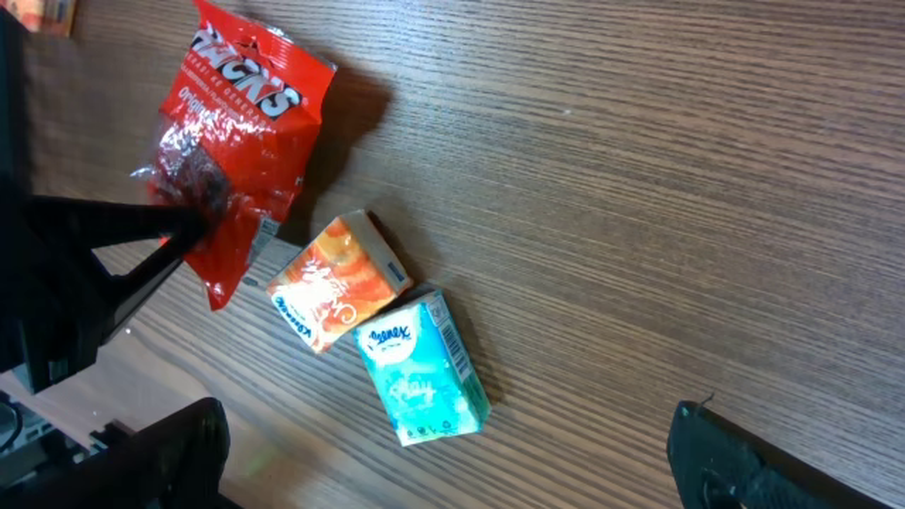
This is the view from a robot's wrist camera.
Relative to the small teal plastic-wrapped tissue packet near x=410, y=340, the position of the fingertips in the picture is lower.
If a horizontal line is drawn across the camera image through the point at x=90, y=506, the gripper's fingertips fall above it.
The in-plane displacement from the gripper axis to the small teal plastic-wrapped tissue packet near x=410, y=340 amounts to 2.0 cm left and 6.7 cm down.
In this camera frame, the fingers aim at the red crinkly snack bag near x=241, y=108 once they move up.
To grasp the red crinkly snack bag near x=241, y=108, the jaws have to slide left.
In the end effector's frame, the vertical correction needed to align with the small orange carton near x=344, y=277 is 4.0 cm down.
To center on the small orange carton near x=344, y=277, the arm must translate left.
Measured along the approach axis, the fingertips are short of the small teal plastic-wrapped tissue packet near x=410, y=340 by 12.4 cm.
